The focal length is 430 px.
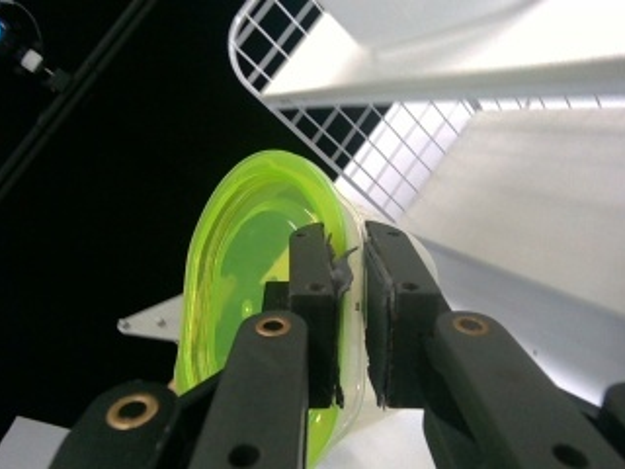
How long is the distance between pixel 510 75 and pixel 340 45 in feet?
0.518

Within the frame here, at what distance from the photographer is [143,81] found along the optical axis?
104.0 centimetres

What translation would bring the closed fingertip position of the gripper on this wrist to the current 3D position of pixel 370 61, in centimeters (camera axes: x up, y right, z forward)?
(9.4, 2.2, 10.3)

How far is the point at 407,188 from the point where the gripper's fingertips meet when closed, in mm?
378

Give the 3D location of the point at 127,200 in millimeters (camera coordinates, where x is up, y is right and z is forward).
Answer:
(90, -487, 1112)

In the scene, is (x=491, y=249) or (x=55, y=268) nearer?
(x=491, y=249)

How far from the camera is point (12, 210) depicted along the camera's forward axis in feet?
3.349

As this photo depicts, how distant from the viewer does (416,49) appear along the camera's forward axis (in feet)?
0.599

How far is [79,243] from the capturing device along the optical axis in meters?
1.099

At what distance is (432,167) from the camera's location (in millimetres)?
456

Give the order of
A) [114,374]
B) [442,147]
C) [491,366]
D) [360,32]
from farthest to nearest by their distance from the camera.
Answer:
[114,374]
[442,147]
[360,32]
[491,366]

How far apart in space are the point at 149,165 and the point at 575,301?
1.044 meters

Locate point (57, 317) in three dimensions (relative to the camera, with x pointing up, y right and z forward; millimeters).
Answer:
(-225, -690, 1136)

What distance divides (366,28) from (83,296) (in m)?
1.177

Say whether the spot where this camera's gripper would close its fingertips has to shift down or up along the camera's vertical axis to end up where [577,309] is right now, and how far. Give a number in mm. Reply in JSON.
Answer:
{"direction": "down", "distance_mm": 42}

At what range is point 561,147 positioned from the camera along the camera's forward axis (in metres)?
0.337

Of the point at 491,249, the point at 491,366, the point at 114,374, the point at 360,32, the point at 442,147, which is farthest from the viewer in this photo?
the point at 114,374

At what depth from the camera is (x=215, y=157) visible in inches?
45.39

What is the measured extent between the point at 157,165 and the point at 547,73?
1.106 m

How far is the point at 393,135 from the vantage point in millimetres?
554

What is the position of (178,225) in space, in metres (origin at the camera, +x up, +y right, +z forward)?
(0.024, -0.371, 1.173)

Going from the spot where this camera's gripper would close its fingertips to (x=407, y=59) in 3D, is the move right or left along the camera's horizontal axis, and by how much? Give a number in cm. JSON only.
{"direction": "right", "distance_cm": 3.4}

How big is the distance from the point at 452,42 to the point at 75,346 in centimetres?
130.0

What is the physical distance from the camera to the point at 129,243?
1144 mm

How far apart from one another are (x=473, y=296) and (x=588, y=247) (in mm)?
91

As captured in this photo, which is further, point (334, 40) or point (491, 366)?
point (334, 40)

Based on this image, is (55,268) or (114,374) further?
(114,374)
